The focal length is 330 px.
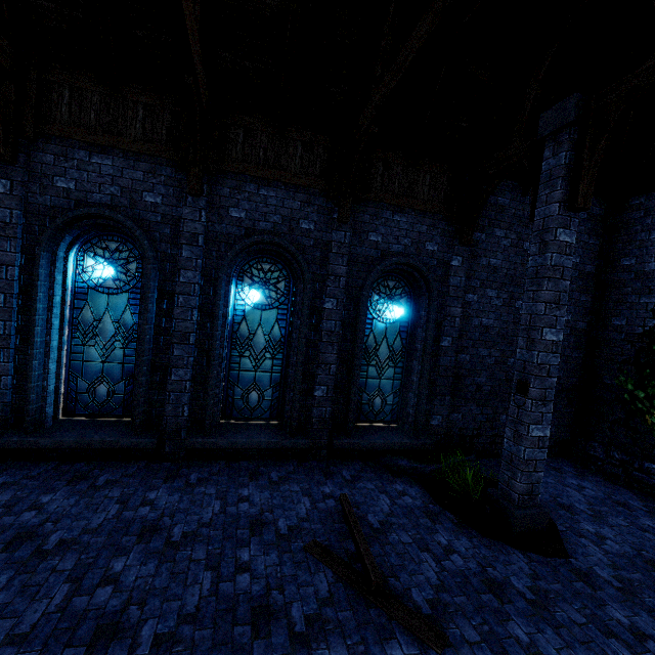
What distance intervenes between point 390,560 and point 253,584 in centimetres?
189

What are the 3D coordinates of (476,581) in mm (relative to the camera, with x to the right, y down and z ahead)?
(1980, 3382, 4355)

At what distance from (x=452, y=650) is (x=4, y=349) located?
7.97 metres

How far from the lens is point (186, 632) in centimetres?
329

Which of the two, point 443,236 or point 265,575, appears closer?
point 265,575

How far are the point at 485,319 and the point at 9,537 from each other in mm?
9483

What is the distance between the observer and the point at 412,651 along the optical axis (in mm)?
3348

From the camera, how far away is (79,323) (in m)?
6.43

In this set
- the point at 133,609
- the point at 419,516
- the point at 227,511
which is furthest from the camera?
the point at 419,516

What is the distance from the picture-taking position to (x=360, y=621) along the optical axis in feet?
11.8

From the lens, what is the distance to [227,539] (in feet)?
15.2

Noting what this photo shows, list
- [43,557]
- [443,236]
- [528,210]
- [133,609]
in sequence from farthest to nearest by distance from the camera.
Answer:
[528,210], [443,236], [43,557], [133,609]

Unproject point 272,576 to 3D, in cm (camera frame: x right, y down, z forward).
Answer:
(-68, 311, 408)

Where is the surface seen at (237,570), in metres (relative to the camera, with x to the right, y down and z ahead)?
(-1.13, 3.06, 4.12)

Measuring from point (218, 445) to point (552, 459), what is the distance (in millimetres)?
8788

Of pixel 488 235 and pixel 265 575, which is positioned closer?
pixel 265 575

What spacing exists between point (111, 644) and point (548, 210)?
7778mm

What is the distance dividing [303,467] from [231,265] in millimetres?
4480

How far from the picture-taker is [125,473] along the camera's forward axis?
602 cm

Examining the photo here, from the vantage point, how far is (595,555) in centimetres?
516

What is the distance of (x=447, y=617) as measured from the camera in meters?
3.78

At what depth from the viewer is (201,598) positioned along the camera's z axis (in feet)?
12.1
